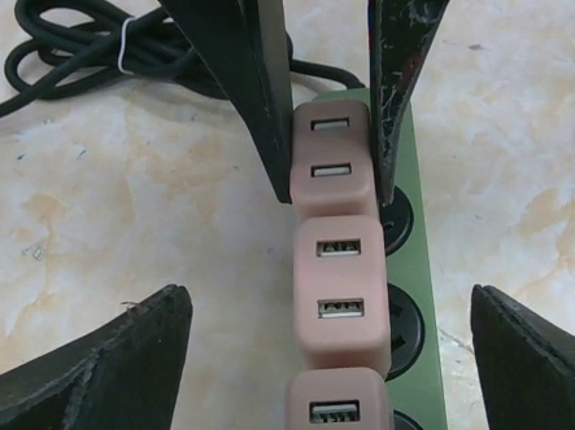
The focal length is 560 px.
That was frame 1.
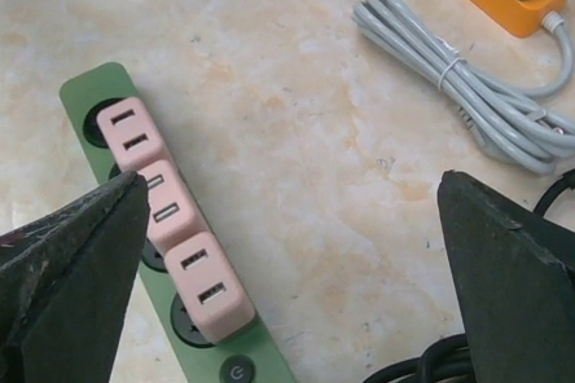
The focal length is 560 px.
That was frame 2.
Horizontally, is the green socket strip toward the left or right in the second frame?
left
